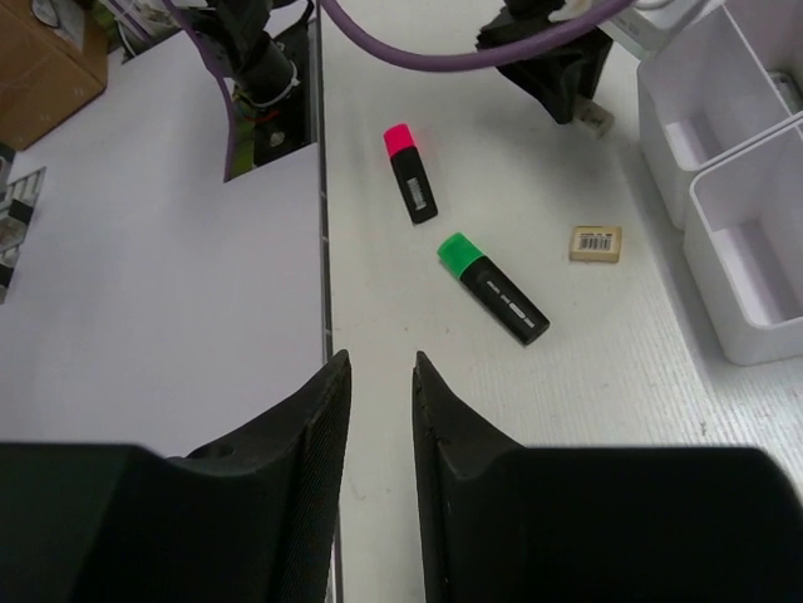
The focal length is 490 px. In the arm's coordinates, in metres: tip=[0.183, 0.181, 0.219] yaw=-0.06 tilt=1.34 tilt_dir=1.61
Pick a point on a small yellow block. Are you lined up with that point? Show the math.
Small yellow block: at (595, 244)
Where the gripper would land if lowered straight down: (514, 457)
Error right in the picture ≈ 0.072 m
Error up in the picture ≈ 0.138 m
Picture right, in the arm's axes = (cos(yaw), sin(yaw)) = (cos(-0.06), sin(-0.06)) = (0.998, -0.060)
Picture up, in the arm's axes = (-sin(yaw), cos(yaw)) = (0.060, 0.998)
Move = error right · picture right + error up · picture up = 0.072 · (0.998, -0.060) + 0.138 · (0.060, 0.998) = (0.080, 0.133) m
Goal = tip + move = (0.183, 0.181) + (0.080, 0.133) = (0.263, 0.314) m
Distance to move = √(0.080² + 0.133²) = 0.155 m
Lined up (within 0.02 m)? 0.155 ≥ 0.02, so no
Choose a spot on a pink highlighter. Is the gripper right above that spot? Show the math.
Pink highlighter: at (405, 160)
Where the gripper would land if lowered straight down: (514, 457)
Error right in the picture ≈ -0.069 m
Error up in the picture ≈ 0.256 m
Picture right, in the arm's axes = (cos(yaw), sin(yaw)) = (cos(-0.06), sin(-0.06)) = (0.998, -0.060)
Picture up, in the arm's axes = (-sin(yaw), cos(yaw)) = (0.060, 0.998)
Move = error right · picture right + error up · picture up = -0.069 · (0.998, -0.060) + 0.256 · (0.060, 0.998) = (-0.054, 0.260) m
Goal = tip + move = (0.183, 0.181) + (-0.054, 0.260) = (0.129, 0.441) m
Distance to move = √((-0.054)² + 0.260²) = 0.266 m
Lined up (within 0.02 m)? 0.266 ≥ 0.02, so no
